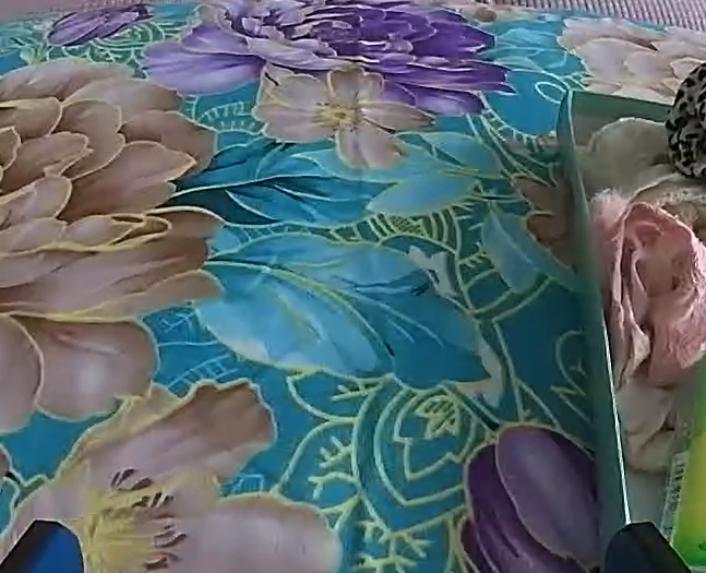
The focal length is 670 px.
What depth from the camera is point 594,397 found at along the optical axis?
0.684 ft

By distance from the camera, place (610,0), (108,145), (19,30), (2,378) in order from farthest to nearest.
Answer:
(610,0)
(19,30)
(108,145)
(2,378)

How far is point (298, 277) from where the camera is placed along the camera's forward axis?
0.248 meters

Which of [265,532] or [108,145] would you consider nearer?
[265,532]

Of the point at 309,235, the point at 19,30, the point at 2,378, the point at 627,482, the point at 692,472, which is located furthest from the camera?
the point at 19,30

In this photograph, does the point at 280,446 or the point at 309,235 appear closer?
the point at 280,446

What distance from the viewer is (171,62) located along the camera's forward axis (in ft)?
1.195

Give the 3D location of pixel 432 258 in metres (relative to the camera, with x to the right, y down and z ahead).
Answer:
(0.031, -0.011, 0.257)

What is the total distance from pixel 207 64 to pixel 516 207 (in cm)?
19.5

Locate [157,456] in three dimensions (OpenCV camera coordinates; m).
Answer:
(-0.061, 0.053, 0.199)

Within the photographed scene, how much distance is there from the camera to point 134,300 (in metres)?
0.240

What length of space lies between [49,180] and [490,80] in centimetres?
23.3

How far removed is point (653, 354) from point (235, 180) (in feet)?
0.607

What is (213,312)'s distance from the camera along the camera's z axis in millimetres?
237

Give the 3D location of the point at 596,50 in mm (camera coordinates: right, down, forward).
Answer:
(153, -151, 387)

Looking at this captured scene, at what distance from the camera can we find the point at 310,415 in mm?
211

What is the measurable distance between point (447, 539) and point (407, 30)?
1.023ft

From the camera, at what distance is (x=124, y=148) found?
306 millimetres

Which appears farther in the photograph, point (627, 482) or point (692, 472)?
point (627, 482)

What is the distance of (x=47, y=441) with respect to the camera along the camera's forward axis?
202 millimetres

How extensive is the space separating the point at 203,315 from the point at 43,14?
34.9 centimetres

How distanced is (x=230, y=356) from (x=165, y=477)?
0.049 metres

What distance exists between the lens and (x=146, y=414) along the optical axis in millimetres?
209
